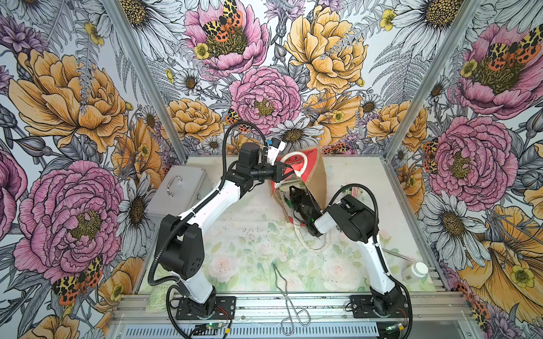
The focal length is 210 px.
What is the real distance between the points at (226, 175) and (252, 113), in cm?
52.9
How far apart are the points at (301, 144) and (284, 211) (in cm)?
44.9
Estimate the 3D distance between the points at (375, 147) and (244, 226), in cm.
86.6
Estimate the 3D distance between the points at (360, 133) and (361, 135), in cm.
1.7
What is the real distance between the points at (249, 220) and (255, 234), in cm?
7.4
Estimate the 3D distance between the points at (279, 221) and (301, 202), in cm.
18.5
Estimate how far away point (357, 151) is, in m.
1.267
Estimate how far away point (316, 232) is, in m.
0.836
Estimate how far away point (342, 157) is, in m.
1.252
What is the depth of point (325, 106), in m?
1.039
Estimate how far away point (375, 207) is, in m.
0.597
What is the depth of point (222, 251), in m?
0.890
